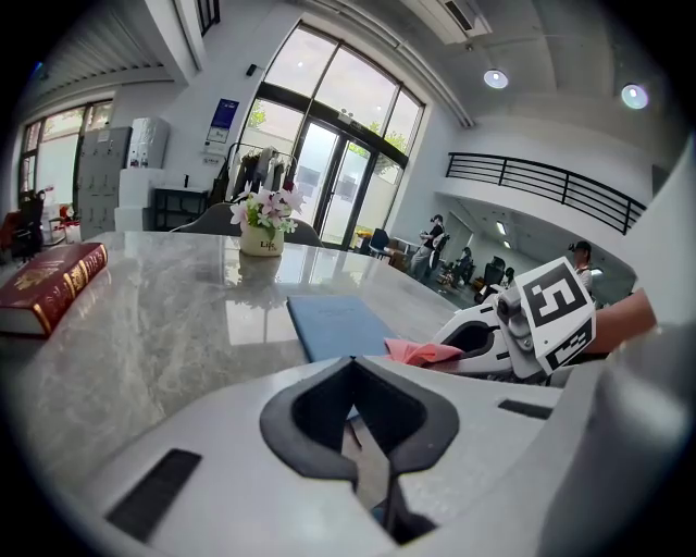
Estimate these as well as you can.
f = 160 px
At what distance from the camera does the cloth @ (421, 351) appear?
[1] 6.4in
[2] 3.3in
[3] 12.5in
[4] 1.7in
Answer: [1] 6.4in
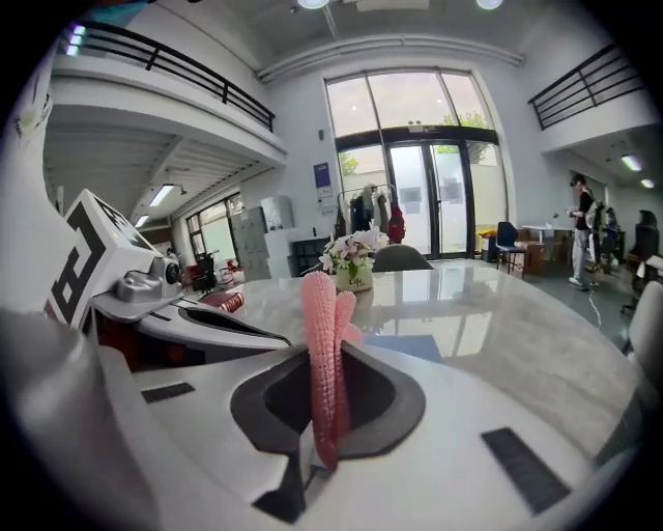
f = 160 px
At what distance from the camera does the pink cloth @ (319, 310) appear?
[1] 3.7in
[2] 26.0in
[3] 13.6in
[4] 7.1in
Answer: [1] 3.7in
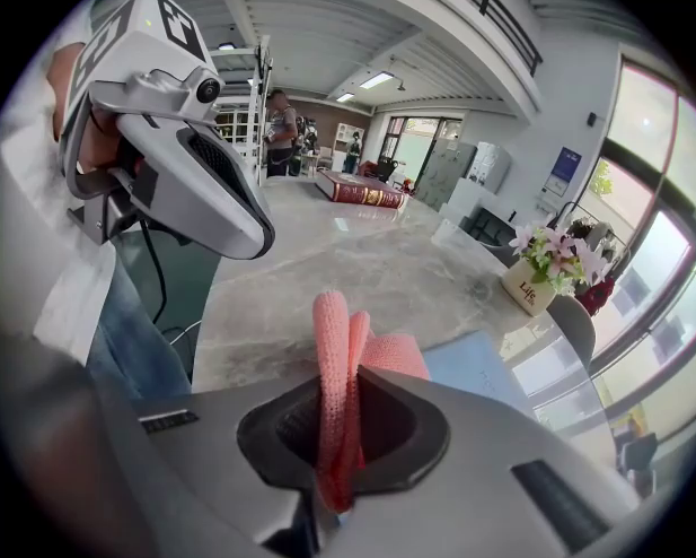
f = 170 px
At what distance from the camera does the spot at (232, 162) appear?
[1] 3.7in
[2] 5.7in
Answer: [1] 3.7in
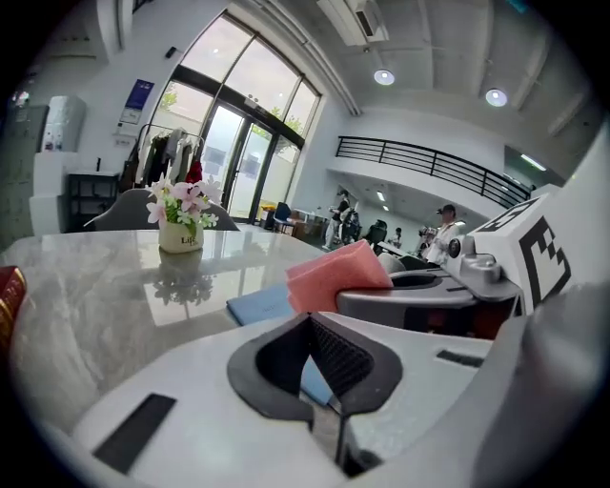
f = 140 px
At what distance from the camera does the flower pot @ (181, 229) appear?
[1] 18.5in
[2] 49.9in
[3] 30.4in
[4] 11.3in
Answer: [4] 11.3in
